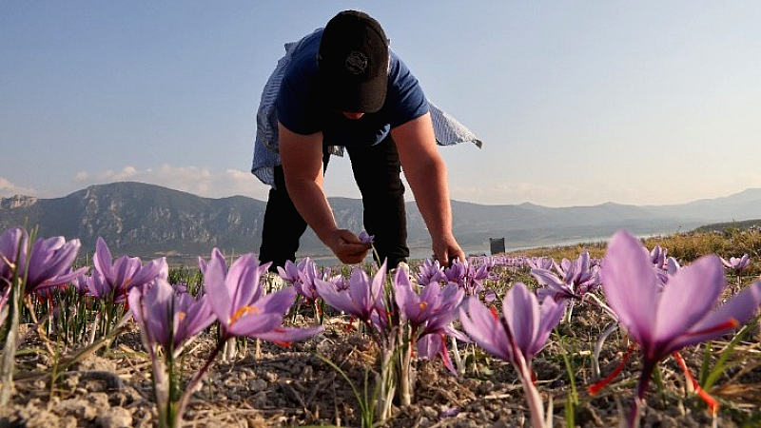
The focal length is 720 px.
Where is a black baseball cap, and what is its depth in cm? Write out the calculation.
Location: (353, 64)
Endpoints: (352, 10), (354, 111)
Size in the image = √((354 - 352)² + (111 - 10)²) = 101 px
True size ≈ 25.1 cm
Depth = focal length × true size / size in the image = 720 × 25.1 / 101 = 178.9 cm
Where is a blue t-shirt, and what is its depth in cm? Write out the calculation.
Location: (335, 124)
Endpoints: (278, 95), (426, 110)
Size in the image = √((426 - 278)² + (110 - 95)²) = 149 px
True size ≈ 45.0 cm
Depth = focal length × true size / size in the image = 720 × 45.0 / 149 = 217.4 cm
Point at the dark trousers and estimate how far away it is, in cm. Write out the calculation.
Location: (375, 207)
Endpoints: (263, 234), (403, 188)
Size in the image = √((403 - 263)² + (234 - 188)²) = 147 px
True size ≈ 55.3 cm
Depth = focal length × true size / size in the image = 720 × 55.3 / 147 = 270.9 cm
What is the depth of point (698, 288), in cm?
86.4
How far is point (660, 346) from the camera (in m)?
0.883
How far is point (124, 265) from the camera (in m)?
1.265
